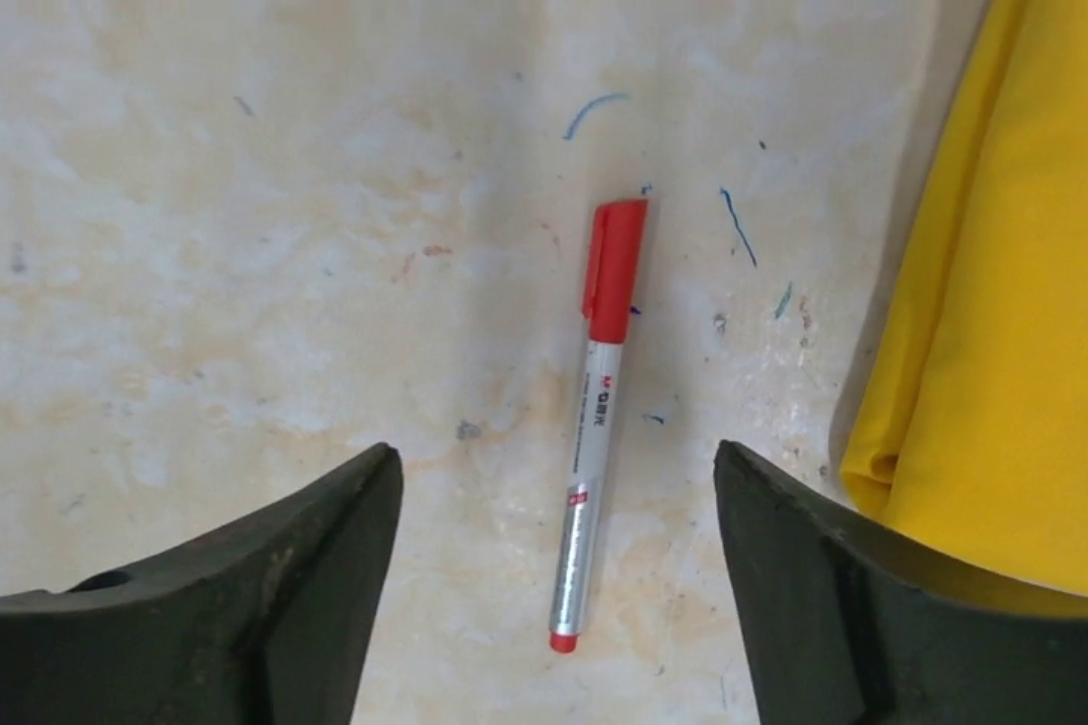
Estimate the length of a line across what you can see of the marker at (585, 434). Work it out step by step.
Actual span ≈ 14.2 cm
Opposite edges: (553, 648), (622, 200)
Apparent span = √((622 - 553)² + (648 - 200)²) = 453 px
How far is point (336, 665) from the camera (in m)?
0.11
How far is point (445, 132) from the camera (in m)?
0.19
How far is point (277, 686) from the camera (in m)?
0.09
